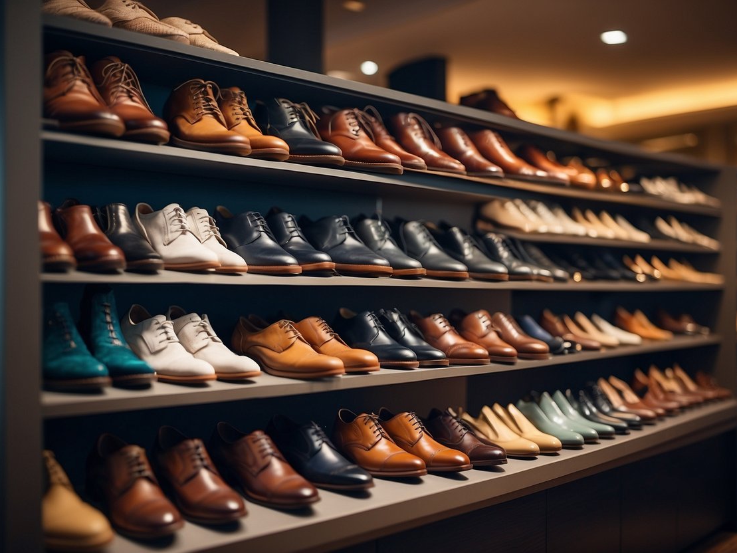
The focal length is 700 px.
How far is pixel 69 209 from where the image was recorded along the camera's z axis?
5.99ft

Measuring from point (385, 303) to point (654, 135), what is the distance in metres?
5.84

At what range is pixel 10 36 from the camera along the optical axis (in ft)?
5.03

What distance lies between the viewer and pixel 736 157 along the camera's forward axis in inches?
274

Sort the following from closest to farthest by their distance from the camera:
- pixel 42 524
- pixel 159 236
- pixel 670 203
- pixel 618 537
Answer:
pixel 42 524
pixel 159 236
pixel 618 537
pixel 670 203

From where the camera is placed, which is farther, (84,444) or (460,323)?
(460,323)

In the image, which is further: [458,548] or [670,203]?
[670,203]

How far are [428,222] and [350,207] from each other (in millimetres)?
352

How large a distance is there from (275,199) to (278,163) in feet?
1.42

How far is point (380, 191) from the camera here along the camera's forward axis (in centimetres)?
267

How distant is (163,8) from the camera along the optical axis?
16.1ft

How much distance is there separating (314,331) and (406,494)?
1.86ft

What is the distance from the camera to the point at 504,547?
2.37 m

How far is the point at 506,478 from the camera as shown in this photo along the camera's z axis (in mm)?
2310

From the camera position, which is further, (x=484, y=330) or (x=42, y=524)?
(x=484, y=330)

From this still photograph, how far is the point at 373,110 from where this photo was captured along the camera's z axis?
2553mm

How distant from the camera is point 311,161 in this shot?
2197mm

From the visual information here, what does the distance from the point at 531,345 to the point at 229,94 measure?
1450mm

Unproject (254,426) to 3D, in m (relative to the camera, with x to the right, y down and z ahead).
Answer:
(-0.40, 0.52, 2.44)

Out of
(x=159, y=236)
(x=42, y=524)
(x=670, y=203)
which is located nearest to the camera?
(x=42, y=524)

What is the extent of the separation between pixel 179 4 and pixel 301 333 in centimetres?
362

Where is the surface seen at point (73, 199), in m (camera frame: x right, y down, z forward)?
(-0.82, -0.21, 1.95)

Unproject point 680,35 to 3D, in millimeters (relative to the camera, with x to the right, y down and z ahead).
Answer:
(2299, -1777, 5157)
